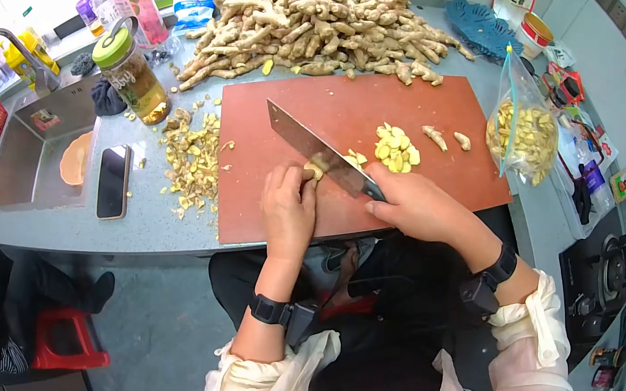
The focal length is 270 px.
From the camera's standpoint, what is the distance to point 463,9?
59.3 centimetres

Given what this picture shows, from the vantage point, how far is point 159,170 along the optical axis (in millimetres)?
435

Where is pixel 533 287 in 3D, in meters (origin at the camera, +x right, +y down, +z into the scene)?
(0.282, 0.128, 0.248)

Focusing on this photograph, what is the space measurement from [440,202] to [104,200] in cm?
54.9

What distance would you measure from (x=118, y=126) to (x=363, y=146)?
50.4 centimetres

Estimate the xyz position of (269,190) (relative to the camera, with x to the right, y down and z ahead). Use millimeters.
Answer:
(-59, -7, 365)

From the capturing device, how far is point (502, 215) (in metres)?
0.465

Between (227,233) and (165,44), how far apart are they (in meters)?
0.498

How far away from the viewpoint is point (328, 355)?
422 millimetres

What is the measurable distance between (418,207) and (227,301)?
513mm

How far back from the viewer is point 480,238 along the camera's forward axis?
26.3 cm

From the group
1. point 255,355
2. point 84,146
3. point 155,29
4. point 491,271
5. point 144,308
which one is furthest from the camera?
point 144,308

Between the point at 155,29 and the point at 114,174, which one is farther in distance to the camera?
the point at 155,29

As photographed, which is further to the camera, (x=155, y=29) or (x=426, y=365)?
(x=155, y=29)

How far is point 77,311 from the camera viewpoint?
94.0 cm

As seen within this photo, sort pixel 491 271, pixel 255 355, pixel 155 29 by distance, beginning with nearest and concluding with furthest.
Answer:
pixel 491 271
pixel 255 355
pixel 155 29

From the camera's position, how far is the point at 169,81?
49.7cm

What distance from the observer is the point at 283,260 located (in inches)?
14.19

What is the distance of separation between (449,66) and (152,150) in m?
0.674

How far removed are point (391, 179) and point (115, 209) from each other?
0.461 metres

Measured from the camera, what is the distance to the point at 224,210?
16.15 inches

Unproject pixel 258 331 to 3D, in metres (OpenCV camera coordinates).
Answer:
(-0.073, 0.190, 0.340)

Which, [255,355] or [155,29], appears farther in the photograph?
[155,29]
